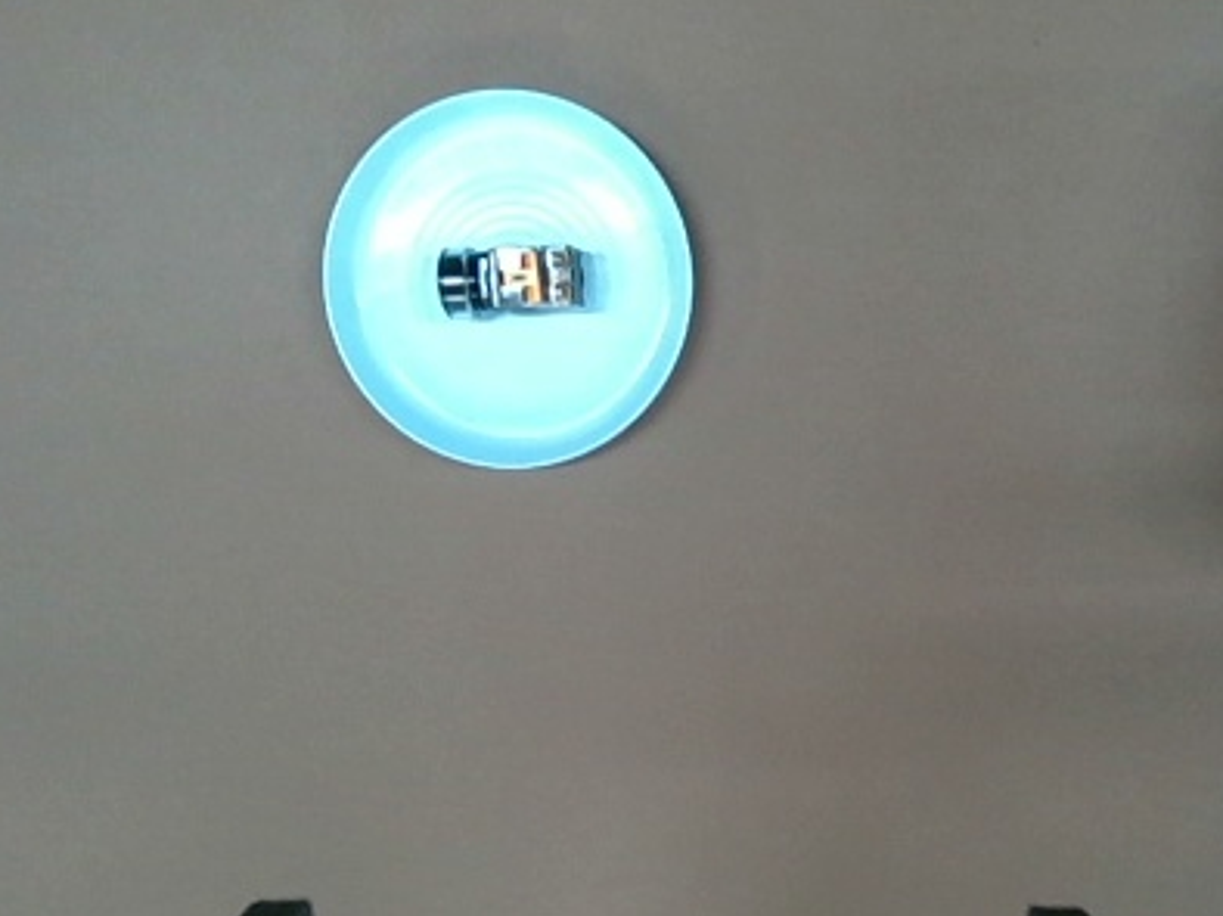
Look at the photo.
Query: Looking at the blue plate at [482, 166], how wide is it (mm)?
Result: 182 mm
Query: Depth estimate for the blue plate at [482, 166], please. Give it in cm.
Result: 59.4 cm
